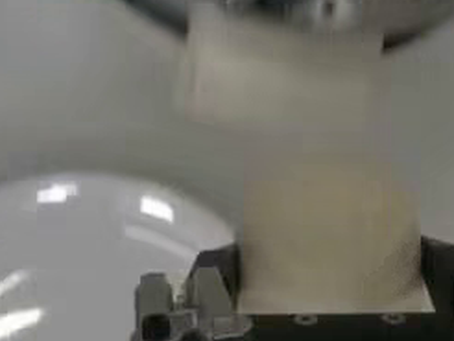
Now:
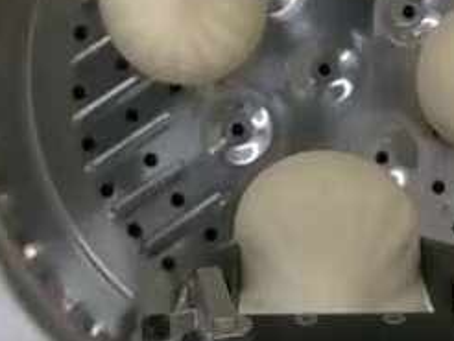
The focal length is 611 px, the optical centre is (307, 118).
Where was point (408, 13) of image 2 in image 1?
out of view
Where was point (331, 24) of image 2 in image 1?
out of view
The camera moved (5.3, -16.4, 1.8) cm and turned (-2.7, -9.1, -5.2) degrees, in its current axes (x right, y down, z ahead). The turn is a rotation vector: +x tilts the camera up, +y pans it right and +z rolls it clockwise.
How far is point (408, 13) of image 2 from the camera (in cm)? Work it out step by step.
Same point in image 1: out of view, so can't triangulate
Depth by eye ≈ 29.8 cm
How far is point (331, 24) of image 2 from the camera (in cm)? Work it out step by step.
Same point in image 1: out of view, so can't triangulate
Depth by eye ≈ 29.5 cm
